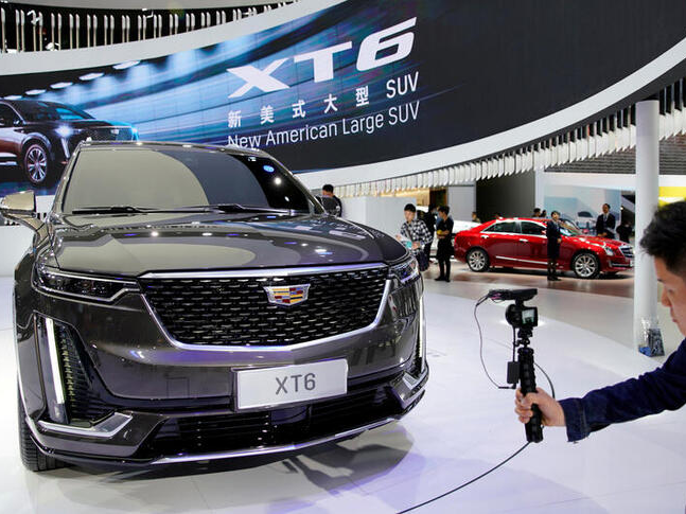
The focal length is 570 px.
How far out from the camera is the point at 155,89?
469 inches

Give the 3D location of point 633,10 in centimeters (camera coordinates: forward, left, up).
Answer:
(389, -199, 169)

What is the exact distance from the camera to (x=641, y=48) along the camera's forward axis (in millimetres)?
3804

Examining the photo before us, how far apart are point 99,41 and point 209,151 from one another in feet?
87.5

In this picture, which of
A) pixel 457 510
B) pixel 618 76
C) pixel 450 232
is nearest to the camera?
pixel 457 510

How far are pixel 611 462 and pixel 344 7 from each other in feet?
26.0

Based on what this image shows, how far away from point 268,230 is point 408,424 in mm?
1258

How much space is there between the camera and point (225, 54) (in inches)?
427

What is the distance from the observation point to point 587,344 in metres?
4.58

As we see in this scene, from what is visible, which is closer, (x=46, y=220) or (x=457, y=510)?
(x=457, y=510)

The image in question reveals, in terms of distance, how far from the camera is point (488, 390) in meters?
3.39

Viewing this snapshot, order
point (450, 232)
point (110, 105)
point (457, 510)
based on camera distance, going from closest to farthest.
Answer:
point (457, 510), point (450, 232), point (110, 105)

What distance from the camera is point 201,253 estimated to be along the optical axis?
199cm

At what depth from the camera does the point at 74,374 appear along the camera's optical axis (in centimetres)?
186

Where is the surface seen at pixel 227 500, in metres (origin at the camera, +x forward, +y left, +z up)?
(2.15, 0.43, -0.91)

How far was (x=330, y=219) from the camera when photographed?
2.87 meters

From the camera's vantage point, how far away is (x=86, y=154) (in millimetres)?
3109

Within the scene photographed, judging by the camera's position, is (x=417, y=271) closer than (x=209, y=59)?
Yes

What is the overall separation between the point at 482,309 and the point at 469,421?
342 centimetres

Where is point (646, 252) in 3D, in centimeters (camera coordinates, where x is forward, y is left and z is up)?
(104, -56, 1)

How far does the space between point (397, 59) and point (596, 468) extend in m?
6.65

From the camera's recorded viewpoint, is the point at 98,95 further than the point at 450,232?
Yes

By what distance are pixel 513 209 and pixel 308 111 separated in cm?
940
